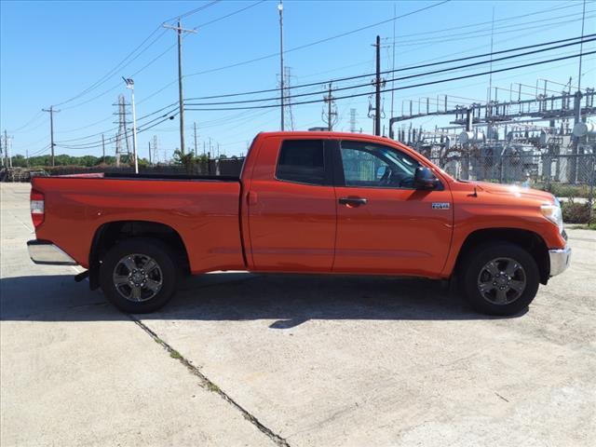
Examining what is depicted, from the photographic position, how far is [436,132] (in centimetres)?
5625

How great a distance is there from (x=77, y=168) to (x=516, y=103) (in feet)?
177

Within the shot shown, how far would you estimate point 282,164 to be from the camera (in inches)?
199

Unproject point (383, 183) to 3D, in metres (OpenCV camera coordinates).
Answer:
(0.88, -0.41, 4.98)

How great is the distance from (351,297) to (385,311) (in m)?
0.59

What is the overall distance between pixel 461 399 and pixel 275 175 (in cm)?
277

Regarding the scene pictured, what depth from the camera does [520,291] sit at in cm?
501

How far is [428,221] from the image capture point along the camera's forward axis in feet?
16.0

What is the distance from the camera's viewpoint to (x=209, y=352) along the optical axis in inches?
164

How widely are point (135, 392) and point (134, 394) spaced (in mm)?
26

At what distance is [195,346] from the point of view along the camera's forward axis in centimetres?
429

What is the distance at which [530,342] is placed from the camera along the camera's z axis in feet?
14.3

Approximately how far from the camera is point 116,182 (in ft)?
16.4

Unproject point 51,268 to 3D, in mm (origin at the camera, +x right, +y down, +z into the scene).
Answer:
(-3845, 705, 7512)

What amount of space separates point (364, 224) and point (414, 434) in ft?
7.64

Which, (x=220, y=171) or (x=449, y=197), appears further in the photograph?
(x=220, y=171)

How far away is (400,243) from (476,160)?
883 inches

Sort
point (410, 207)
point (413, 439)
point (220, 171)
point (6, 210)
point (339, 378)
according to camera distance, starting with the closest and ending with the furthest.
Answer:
point (413, 439), point (339, 378), point (410, 207), point (6, 210), point (220, 171)

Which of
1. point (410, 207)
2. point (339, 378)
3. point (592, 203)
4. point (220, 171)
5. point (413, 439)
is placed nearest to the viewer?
point (413, 439)

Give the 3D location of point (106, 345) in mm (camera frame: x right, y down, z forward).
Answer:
(-1742, 1106, 4379)

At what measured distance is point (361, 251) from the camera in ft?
16.3

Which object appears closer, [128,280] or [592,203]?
[128,280]

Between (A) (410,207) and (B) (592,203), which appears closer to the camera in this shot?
(A) (410,207)
